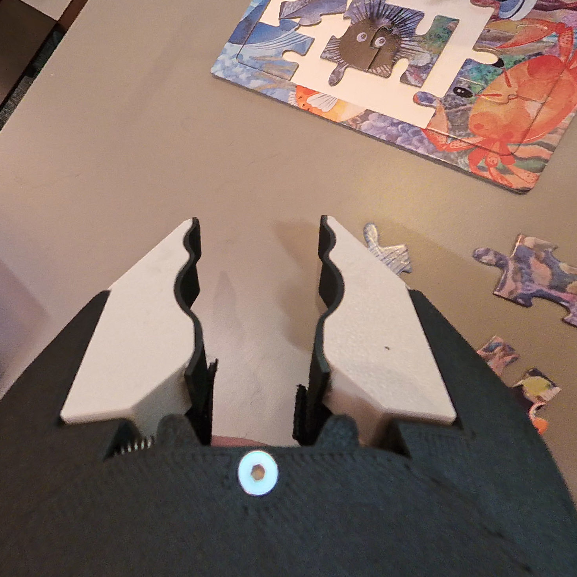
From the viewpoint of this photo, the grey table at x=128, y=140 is 225 mm away.
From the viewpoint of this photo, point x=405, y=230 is 184 mm away.
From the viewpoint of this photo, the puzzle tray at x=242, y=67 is 209 mm away.
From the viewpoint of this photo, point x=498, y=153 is 175 mm away.
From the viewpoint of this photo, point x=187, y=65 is 219 mm away.
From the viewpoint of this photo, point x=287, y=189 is 199 mm away.
